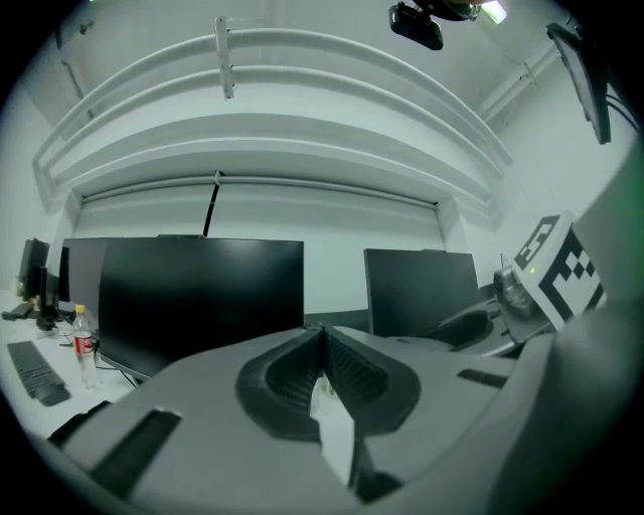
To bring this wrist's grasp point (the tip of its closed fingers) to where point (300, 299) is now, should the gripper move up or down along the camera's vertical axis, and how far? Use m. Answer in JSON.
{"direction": "down", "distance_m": 0.027}

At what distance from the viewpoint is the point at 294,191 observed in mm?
880

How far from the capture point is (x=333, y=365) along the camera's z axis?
0.091m

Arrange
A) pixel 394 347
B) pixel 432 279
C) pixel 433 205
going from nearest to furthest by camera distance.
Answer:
pixel 394 347 < pixel 432 279 < pixel 433 205

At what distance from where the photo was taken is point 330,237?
86.3 centimetres

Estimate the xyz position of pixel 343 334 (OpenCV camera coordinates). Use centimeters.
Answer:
(1.4, 5.2, 9.2)

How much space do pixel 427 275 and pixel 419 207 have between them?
39.55 inches

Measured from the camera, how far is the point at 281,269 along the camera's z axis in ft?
0.894

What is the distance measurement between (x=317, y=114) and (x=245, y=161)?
499 millimetres

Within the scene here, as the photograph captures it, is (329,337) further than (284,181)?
No

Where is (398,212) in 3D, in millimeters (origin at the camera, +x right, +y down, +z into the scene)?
(576, -316, 1042)

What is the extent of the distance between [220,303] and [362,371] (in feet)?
0.852

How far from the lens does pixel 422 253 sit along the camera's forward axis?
40.0 centimetres

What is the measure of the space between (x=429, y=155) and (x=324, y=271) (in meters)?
1.148

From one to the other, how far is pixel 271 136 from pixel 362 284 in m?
1.019

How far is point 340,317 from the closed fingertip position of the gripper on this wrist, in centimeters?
41.8

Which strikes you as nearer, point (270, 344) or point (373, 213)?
point (270, 344)

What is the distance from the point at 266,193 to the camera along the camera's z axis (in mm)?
837

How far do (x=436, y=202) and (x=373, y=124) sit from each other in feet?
2.834

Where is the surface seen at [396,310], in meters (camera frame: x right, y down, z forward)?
(0.183, 0.135, 0.337)

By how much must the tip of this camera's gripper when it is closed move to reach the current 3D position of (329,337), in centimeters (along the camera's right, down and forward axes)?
(-0.3, 0.3, -1.4)

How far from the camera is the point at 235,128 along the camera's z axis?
2.171 feet

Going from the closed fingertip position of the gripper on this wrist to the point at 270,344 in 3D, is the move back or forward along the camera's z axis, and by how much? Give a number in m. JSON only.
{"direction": "back", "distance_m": 0.034}

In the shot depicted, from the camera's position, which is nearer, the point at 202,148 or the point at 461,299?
the point at 461,299

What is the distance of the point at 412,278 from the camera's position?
0.370m

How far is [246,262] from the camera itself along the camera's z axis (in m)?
0.260

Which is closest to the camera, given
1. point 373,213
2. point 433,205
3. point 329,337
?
point 329,337
